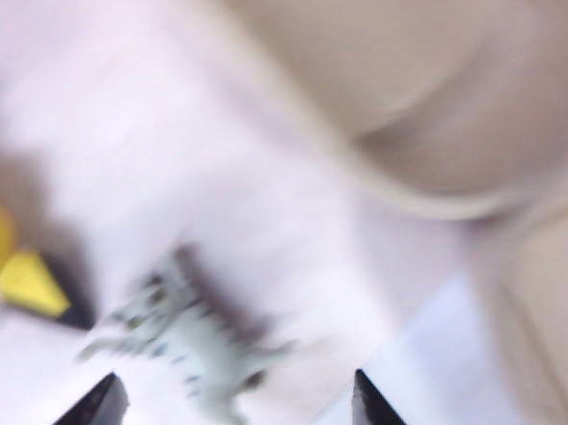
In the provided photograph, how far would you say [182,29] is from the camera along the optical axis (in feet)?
0.483

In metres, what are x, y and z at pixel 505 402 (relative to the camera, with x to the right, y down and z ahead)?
(0.082, 0.070, 0.165)

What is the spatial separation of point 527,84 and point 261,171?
3.83 inches

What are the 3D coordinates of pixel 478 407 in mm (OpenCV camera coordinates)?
(72, 72, 164)

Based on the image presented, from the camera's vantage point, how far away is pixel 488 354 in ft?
0.535

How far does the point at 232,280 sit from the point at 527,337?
0.363 ft

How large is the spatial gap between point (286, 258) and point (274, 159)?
0.035 metres

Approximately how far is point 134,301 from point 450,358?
0.115m

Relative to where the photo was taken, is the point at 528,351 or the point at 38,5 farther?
the point at 528,351

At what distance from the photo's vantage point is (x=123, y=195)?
0.148 metres

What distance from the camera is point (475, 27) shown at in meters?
0.152

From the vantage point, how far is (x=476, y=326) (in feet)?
0.532

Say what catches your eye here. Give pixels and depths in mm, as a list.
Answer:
- striped doll (195, 345): 153 mm

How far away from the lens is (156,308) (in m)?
0.151

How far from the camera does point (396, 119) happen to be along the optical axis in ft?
0.508

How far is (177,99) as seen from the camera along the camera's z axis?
0.148 m
